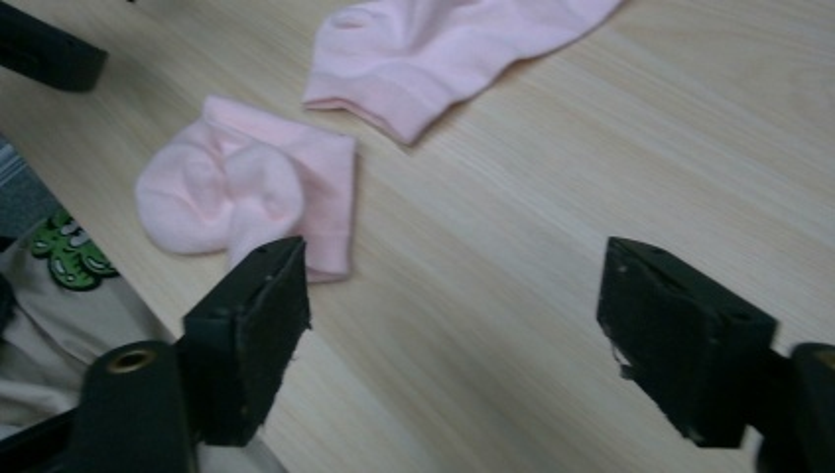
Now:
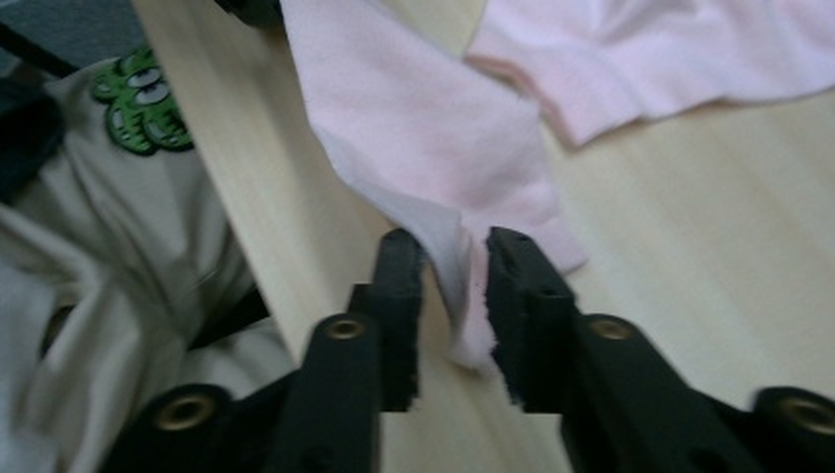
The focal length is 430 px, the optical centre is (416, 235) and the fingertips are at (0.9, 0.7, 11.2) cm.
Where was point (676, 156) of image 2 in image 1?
[501, 117]
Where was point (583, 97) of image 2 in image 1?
[403, 102]
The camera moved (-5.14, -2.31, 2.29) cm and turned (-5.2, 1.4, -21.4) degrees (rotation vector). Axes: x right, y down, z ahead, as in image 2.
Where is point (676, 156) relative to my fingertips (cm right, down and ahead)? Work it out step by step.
Match in image 1: (501, 117)
Lens distortion: small
Corrected for the turn = (501, 117) rotated by (5.2, -1.4, 21.4) degrees = (538, 114)
Parallax in x = 538 − 676 = -138 px
Pixels from centre = 538 − 416 = 122 px
Depth = (focal length × move right − pixels from centre × move ahead) / parallax = (430 × (-5.14) − 122 × 2.29) / (-138) = (-2210.2 − 279.38) / (-138) = -2489.58 / (-138) = 18.0 cm
Right of the camera = (x − centre x) × depth / focal length = (676 − 416) × 18.0 / 430 = 10.9 cm
Down from the camera = (y − centre y) × depth / focal length = (156 − 235) × 18.0 / 430 = -3.3 cm
From the fingertips = (right, down, depth) − fingertips = (10.9, -3.3, 18.0) − (0.9, 0.7, 11.2) = (10.0, -4.0, 6.8) cm
Would the fingertips close on that exact spot? no
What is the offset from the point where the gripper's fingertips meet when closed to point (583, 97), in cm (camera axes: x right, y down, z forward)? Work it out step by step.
Match in image 1: (403, 102)
Lens distortion: small
Corrected for the turn = (403, 102) rotated by (5.2, -1.4, 21.4) degrees = (451, 61)
Parallax in x = 451 − 583 = -132 px
Pixels from centre = 451 − 416 = 35 px
Depth = (focal length × move right − pixels from centre × move ahead) / parallax = (430 × (-5.14) − 35 × 2.29) / (-132) = (-2210.2 − 80.15) / (-132) = -2290.35 / (-132) = 17.4 cm
Right of the camera = (x − centre x) × depth / focal length = (583 − 416) × 17.4 / 430 = 6.8 cm
Down from the camera = (y − centre y) × depth / focal length = (97 − 235) × 17.4 / 430 = -5.6 cm
From the fingertips = (right, down, depth) − fingertips = (6.8, -5.6, 17.4) − (0.9, 0.7, 11.2) = (5.9, -6.3, 6.2) cm
Would the fingertips close on that exact spot? no
